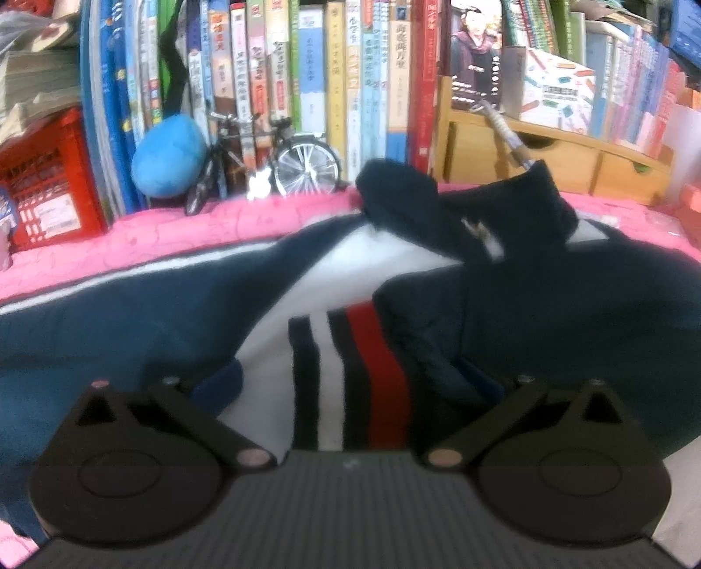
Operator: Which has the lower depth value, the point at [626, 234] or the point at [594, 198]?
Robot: The point at [626, 234]
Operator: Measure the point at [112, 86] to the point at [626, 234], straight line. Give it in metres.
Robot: Approx. 0.59 m
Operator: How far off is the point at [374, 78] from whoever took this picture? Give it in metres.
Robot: Approx. 0.30 m
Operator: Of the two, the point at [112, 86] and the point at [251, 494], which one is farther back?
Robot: The point at [112, 86]
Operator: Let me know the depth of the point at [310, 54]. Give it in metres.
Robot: Approx. 0.28 m
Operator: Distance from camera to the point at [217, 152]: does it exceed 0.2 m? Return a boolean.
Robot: True
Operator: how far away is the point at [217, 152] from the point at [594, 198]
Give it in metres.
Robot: Approx. 0.48 m
